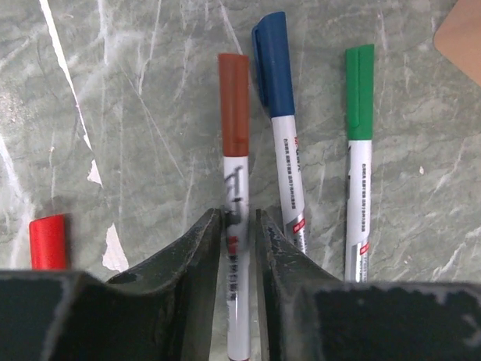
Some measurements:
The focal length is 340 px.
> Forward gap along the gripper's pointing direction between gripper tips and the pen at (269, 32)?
Still 5 cm.
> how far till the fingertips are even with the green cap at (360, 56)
The green cap at (360, 56): 5 cm.
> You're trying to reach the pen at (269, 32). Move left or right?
right
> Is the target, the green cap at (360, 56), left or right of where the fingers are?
Right for the green cap at (360, 56).
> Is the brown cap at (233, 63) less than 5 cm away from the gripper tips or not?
No
